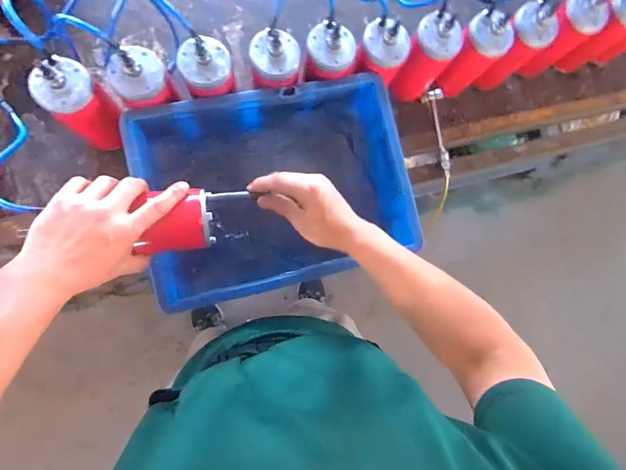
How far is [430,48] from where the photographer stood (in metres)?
0.580

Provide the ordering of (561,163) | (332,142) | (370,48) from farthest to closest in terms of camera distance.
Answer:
(561,163) > (332,142) > (370,48)

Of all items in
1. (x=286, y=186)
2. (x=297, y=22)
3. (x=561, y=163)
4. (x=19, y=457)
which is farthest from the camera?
(x=561, y=163)

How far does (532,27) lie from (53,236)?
74.5 cm

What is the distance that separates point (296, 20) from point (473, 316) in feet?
2.075

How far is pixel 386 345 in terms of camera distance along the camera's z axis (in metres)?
1.353

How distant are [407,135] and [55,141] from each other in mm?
635

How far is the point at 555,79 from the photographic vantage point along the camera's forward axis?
754mm

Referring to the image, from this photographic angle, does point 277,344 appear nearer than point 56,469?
Yes

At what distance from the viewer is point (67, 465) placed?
1220mm

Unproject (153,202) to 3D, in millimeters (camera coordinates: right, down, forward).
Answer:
(-179, -37, 430)

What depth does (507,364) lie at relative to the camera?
399mm

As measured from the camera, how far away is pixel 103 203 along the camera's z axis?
406mm

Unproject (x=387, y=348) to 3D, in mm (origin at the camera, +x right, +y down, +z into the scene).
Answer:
(276, 414, 1357)

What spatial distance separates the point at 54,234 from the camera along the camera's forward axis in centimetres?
39.1

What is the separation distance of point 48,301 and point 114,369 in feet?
3.383

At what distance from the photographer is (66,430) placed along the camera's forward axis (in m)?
1.209

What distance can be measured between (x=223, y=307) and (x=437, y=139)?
0.945 meters

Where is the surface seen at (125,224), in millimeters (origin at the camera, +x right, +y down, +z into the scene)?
(-201, -11, 411)

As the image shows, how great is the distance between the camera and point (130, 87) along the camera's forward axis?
528mm

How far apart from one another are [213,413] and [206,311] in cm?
102.8

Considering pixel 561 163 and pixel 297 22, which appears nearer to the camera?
pixel 297 22

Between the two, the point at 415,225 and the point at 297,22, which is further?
the point at 297,22
